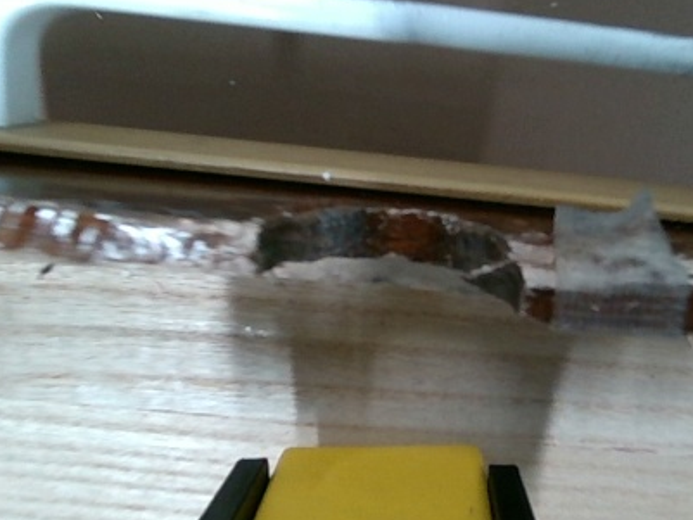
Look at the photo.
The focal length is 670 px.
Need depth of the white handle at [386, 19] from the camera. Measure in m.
0.118 m

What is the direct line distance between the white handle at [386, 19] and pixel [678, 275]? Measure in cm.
6.6 cm

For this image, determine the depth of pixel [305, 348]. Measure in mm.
177 mm

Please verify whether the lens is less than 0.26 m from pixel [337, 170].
yes

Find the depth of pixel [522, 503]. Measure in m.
0.131 m

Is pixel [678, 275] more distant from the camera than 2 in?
yes

